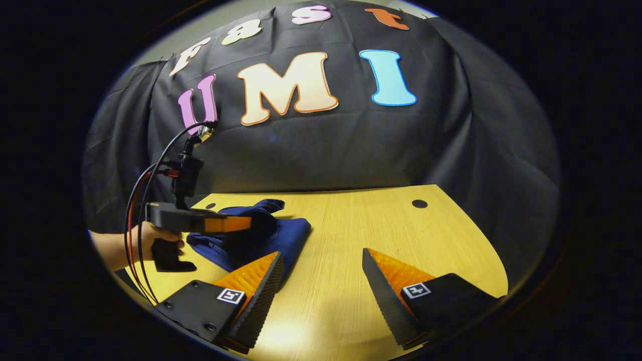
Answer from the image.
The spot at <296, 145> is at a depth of 0.549 m.
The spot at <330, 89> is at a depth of 0.453 m.
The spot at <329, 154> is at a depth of 0.555 m.
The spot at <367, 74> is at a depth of 0.415 m.
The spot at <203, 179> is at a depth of 0.684 m.
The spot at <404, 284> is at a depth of 0.076 m.
